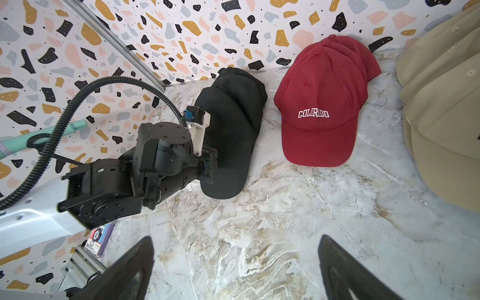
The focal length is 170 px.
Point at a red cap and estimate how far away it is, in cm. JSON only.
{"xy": [322, 95], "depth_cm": 35.8}
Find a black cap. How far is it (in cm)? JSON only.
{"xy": [234, 100], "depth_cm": 47.3}
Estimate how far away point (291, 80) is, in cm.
40.6
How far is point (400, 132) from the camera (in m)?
0.342
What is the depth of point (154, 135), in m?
0.226
